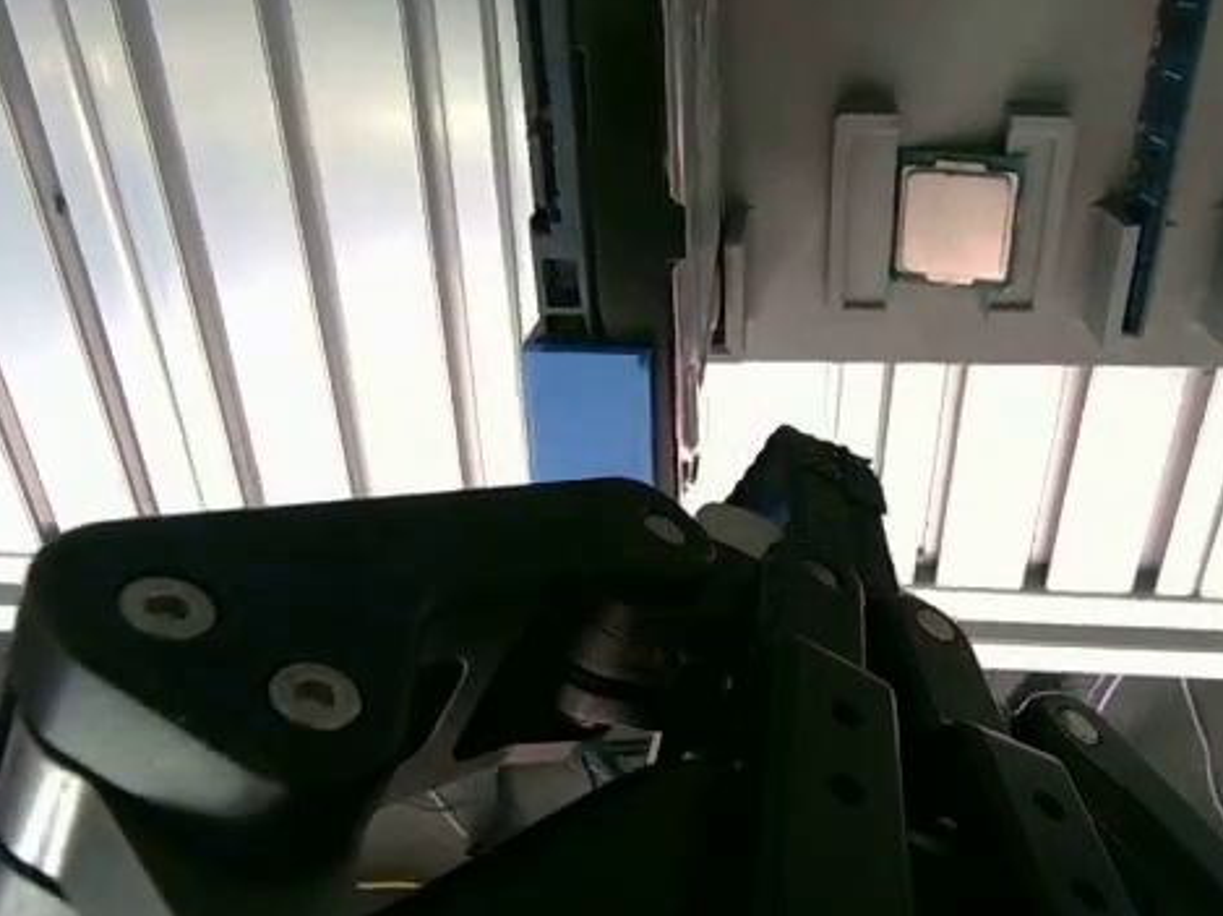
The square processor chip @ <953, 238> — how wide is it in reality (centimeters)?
Approximately 3.2 centimetres.

